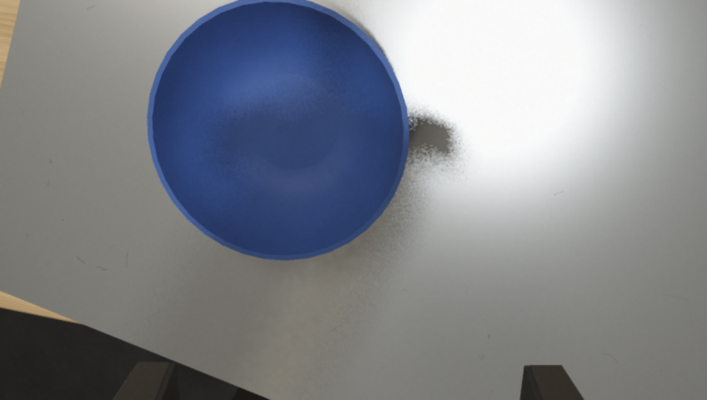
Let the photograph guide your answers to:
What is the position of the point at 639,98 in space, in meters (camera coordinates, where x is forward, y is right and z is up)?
(0.396, 0.160, 0.057)

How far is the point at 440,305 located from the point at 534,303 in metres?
0.057

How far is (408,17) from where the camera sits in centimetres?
39.9

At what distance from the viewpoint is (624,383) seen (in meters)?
0.440

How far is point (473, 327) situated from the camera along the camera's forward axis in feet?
1.450

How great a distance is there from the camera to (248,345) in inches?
18.22

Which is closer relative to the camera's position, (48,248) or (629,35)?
(629,35)

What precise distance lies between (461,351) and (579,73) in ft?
0.604

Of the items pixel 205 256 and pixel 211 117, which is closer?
pixel 211 117

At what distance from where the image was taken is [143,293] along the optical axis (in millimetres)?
462

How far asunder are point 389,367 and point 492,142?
159 mm

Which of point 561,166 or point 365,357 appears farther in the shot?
point 365,357

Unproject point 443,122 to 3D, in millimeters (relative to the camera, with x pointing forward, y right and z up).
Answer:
(412, 52, 46)

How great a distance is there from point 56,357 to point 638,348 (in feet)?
3.834

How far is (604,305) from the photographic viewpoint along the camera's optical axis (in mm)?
429

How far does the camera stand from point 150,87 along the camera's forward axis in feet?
1.398

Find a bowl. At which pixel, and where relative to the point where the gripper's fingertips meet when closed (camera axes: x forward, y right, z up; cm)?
(278,128), offset (27.6, -4.4, 8.3)

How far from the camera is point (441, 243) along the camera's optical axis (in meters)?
0.430
